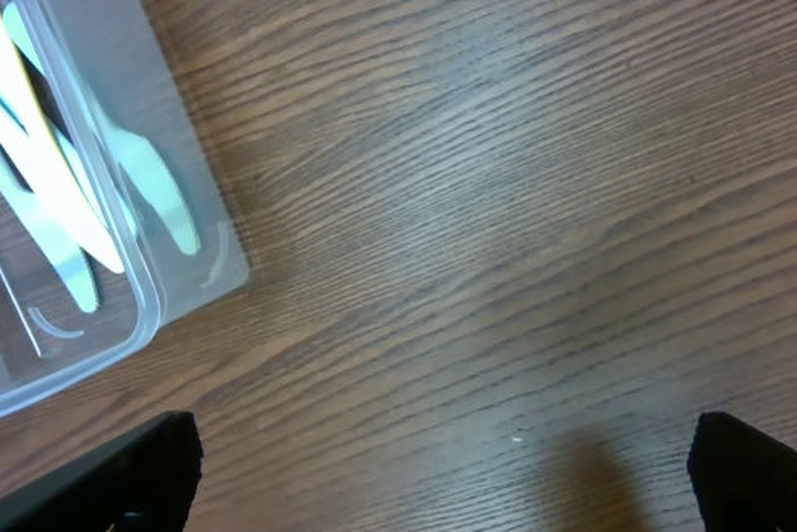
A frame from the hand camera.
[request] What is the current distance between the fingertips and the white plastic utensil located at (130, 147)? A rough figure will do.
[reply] 11in
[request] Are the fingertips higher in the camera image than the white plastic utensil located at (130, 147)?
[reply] no
